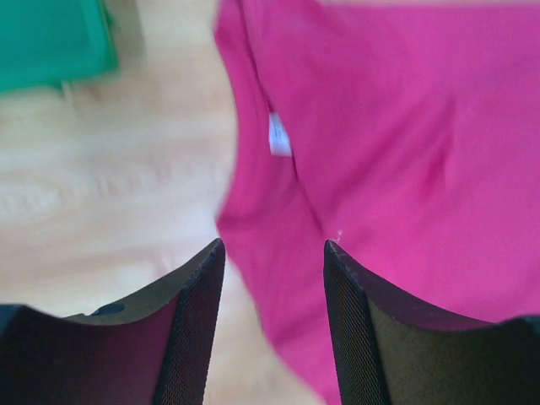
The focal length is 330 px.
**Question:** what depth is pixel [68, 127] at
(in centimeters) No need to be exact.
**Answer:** 29 cm

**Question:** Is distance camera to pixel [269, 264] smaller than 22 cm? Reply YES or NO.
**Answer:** NO

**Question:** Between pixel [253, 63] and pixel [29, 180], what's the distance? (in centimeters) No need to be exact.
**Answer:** 23 cm

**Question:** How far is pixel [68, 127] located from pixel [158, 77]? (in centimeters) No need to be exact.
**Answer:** 9 cm

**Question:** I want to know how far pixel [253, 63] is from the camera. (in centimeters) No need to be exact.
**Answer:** 29 cm

